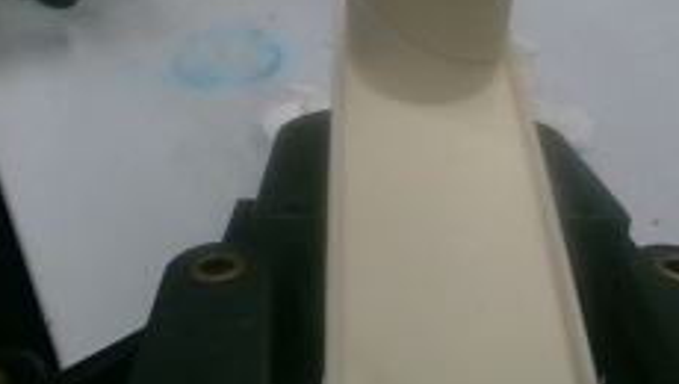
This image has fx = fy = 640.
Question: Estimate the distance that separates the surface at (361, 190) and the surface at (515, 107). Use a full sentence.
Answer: The surface at (515, 107) lies at a distance from the surface at (361, 190) of about 2.7 centimeters.

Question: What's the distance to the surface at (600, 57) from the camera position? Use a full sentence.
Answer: The surface at (600, 57) lies at roughly 30.0 centimeters from the camera.

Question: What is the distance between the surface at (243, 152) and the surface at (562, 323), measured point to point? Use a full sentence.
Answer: Measured in 3D, the distance from the surface at (243, 152) to the surface at (562, 323) is 20.0 centimeters.

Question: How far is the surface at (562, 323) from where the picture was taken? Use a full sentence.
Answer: The estimated depth of the surface at (562, 323) from the camera is 7.1 centimeters.

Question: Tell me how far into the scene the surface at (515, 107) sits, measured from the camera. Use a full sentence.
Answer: From the viewpoint of this photo, the surface at (515, 107) is 9.3 centimeters away.

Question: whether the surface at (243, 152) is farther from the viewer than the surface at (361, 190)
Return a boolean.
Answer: True

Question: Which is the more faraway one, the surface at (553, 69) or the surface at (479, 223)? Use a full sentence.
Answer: Ranking the surface at (553, 69) and the surface at (479, 223) by depth, the farther comes out as the surface at (553, 69).

